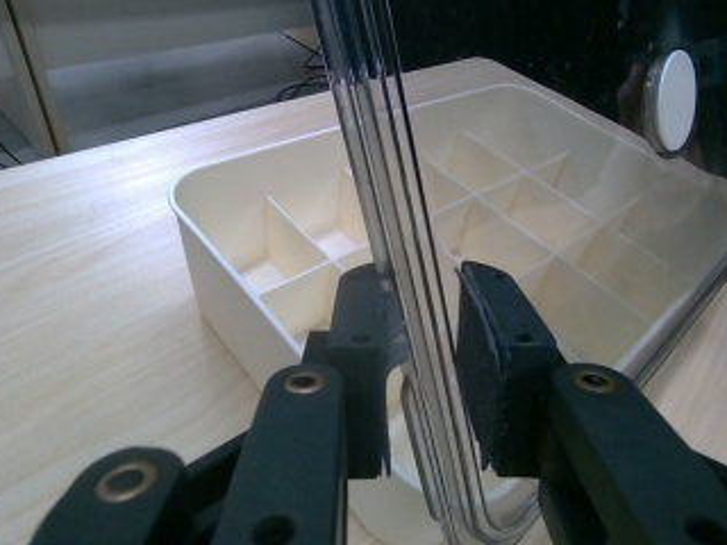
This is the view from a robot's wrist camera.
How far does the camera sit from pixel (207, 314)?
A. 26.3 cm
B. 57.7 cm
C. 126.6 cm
A
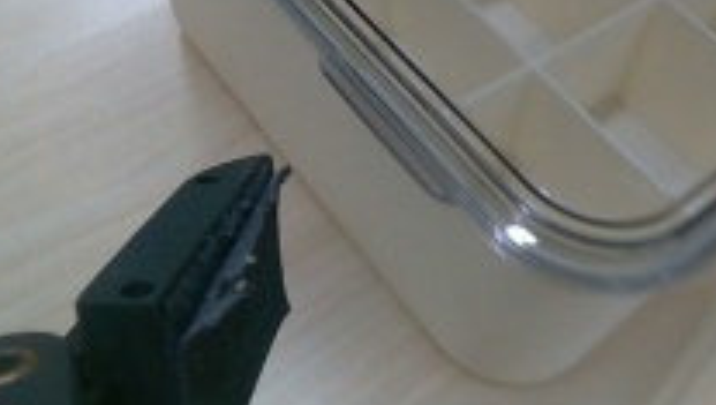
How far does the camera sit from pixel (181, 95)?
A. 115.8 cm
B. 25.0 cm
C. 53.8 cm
B
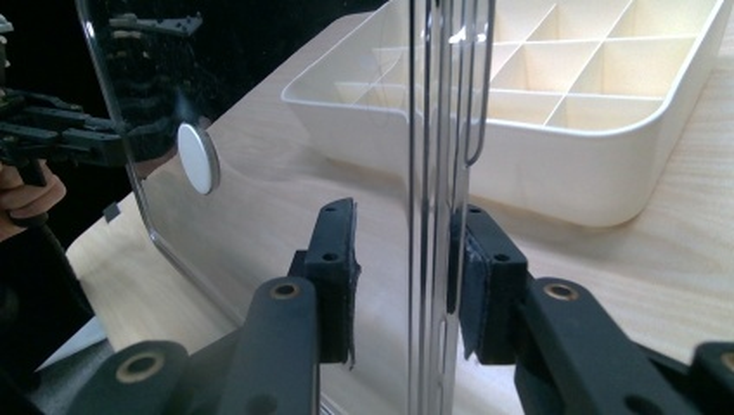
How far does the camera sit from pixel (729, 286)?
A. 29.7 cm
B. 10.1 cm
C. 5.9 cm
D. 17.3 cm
D
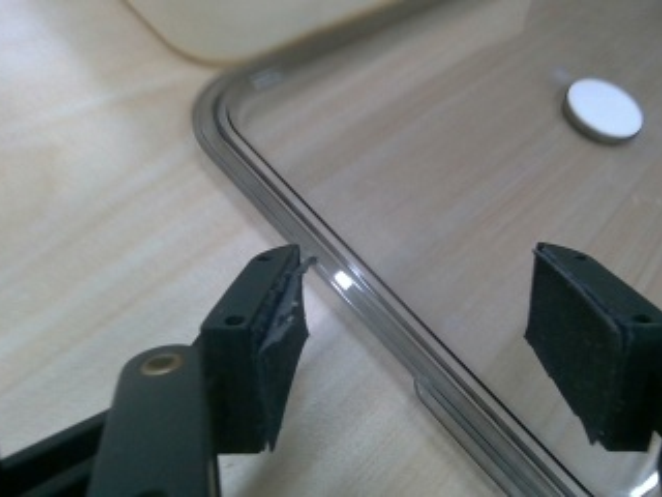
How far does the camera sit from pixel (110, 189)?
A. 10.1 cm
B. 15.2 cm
B
